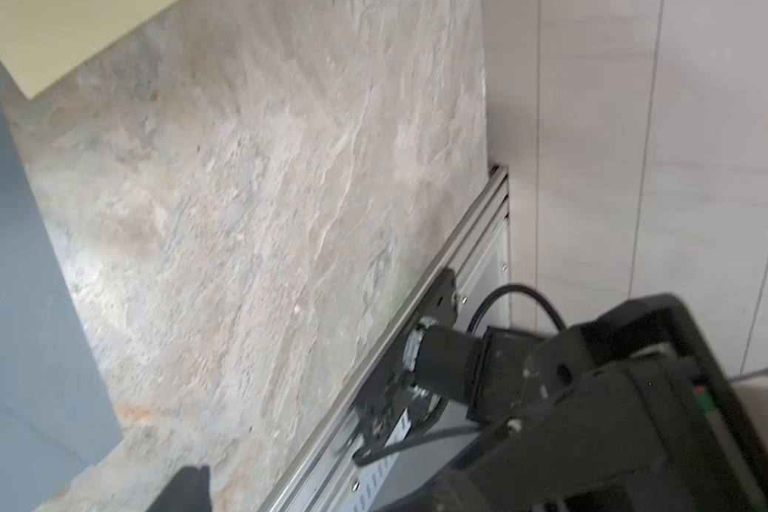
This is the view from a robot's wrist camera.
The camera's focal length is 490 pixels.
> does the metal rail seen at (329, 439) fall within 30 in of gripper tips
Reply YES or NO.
YES
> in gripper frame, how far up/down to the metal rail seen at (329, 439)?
down by 9.8 in
